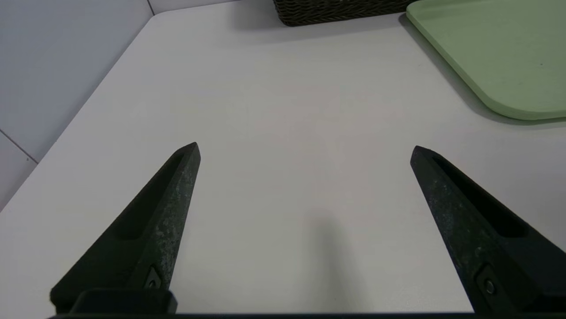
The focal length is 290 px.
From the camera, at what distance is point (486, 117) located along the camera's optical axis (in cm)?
24.2

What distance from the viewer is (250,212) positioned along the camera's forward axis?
0.207m

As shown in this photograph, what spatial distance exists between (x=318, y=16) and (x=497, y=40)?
8.82 inches

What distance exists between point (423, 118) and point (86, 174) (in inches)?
12.10

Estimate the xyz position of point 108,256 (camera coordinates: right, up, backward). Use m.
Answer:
(-0.042, -0.023, -0.068)

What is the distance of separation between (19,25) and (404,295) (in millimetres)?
411

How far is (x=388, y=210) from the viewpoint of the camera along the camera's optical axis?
0.636ft

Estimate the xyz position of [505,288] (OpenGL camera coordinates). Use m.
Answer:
(0.055, -0.031, -0.070)

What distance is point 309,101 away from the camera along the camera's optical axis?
11.44 inches

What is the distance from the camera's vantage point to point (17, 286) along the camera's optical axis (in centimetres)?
18.8

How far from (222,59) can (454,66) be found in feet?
0.902

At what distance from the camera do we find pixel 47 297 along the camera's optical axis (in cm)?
18.0

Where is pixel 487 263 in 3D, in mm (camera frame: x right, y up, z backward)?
(55, -28, -76)

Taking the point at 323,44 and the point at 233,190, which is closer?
the point at 233,190

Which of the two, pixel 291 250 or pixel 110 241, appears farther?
pixel 291 250

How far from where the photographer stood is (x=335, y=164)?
0.747ft

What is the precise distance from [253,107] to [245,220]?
135 mm

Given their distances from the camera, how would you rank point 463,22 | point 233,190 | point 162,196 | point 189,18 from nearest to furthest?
1. point 162,196
2. point 233,190
3. point 463,22
4. point 189,18

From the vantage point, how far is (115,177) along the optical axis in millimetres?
250

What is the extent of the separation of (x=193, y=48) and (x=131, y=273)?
413 millimetres

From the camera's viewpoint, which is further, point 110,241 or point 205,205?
point 205,205

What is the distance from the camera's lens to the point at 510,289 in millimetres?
68

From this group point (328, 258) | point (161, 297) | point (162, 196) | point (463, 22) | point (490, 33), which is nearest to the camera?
point (161, 297)
